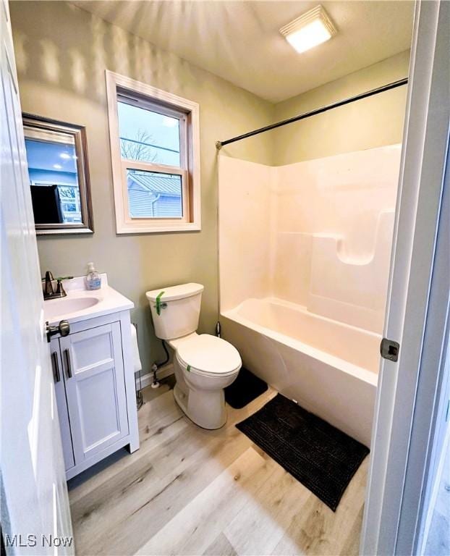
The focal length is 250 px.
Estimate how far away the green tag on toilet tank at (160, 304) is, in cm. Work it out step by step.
Opposite edges: (161, 291), (159, 315)
Physical size ~ 17.0 cm
Size in the image = sqrt((161 - 159)**2 + (315 - 291)**2) = 24 px
Distance = focal length * physical size / size in the image = 250 * 17.0 / 24 = 177.1 cm
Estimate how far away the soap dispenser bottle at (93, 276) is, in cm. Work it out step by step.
Opposite edges: (91, 262), (91, 290)
Physical size ~ 17.7 cm
Size in the image = 290 - 262 = 28 px
Distance = focal length * physical size / size in the image = 250 * 17.7 / 28 = 158.0 cm
